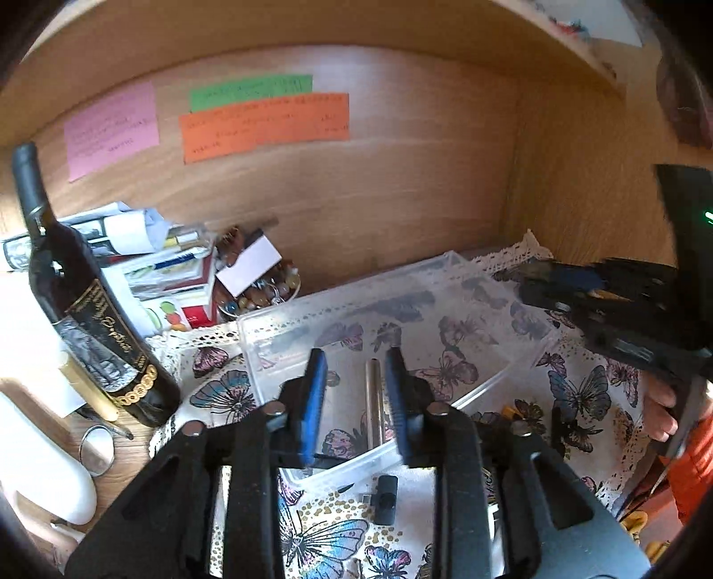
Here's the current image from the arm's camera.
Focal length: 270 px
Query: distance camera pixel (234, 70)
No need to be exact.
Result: 211 mm
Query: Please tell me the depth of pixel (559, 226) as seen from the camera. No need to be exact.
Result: 352 mm
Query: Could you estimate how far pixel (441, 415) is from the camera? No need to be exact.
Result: 72 mm
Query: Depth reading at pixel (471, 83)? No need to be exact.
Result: 305 mm
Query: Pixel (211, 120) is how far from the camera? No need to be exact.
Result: 236 mm
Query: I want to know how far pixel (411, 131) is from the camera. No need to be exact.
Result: 332 mm
